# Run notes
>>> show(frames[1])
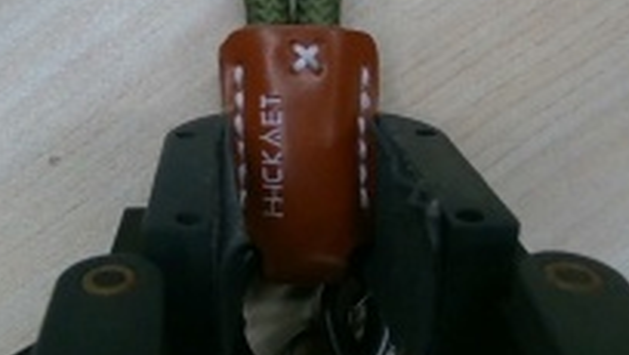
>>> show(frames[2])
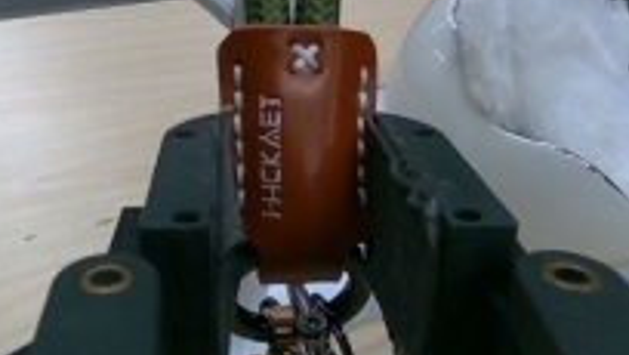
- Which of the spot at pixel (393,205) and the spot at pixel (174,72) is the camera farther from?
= spot at pixel (174,72)
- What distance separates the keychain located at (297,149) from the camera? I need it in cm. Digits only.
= 8.7
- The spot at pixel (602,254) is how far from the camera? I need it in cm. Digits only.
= 25.2
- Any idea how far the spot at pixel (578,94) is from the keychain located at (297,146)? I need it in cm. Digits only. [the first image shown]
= 5.7
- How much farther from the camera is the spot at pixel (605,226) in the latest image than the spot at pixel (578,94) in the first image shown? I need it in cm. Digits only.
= 12.5
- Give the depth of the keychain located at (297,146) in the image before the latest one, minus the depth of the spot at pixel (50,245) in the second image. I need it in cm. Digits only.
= -19.4
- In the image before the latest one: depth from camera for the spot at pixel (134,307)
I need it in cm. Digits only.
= 6.4
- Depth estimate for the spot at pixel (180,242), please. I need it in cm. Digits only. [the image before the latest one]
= 7.0
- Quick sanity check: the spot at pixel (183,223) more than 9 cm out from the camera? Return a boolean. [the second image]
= false
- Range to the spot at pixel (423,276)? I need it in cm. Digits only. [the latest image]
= 7.6
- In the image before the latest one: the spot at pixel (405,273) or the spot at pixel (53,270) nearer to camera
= spot at pixel (405,273)
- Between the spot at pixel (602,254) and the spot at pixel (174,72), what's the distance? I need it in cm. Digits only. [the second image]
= 25.1
